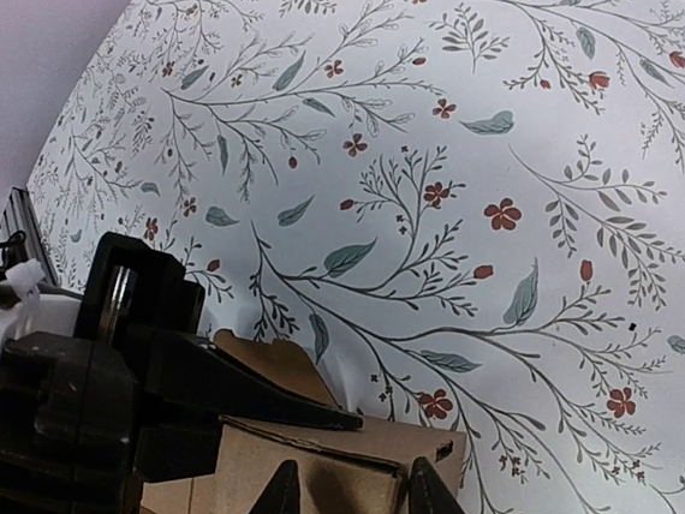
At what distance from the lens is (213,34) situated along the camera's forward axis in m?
0.323

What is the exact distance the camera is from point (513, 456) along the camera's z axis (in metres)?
0.162

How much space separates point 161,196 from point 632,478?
0.355m

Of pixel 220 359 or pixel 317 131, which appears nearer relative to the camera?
pixel 220 359

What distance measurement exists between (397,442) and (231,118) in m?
0.249

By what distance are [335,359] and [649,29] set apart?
259mm

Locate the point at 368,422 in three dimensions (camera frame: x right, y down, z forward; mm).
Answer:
(11, 73, 172)

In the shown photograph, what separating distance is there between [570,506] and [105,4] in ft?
2.370

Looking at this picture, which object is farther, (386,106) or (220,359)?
(386,106)

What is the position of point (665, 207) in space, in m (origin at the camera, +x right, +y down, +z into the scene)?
(0.151, -0.024, 0.150)

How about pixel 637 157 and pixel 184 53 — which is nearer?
pixel 637 157

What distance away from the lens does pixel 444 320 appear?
0.190m

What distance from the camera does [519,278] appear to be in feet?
0.582

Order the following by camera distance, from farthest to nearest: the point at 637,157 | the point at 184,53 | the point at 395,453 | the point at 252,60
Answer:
the point at 184,53 > the point at 252,60 > the point at 637,157 > the point at 395,453

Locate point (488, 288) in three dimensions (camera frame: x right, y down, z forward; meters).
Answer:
(0.068, 0.015, 0.183)

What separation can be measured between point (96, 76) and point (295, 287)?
43.2cm

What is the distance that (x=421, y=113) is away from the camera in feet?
0.708

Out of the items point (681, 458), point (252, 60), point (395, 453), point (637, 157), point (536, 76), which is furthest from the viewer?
point (252, 60)

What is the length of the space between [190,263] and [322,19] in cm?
19.9

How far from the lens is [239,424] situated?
0.117 metres

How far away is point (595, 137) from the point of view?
17.1 centimetres

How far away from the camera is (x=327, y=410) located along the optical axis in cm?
13.4

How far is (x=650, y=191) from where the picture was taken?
0.506ft
